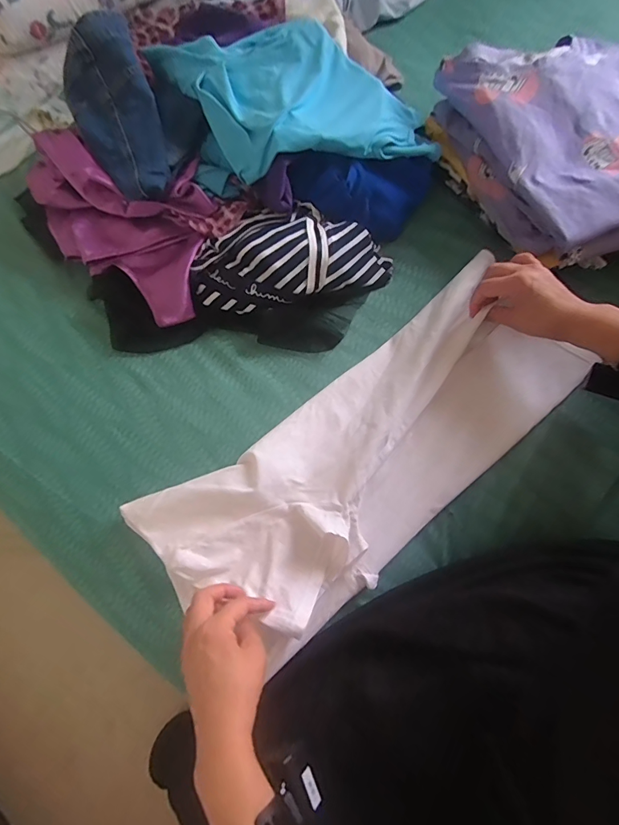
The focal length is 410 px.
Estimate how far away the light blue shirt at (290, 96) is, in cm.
56.5
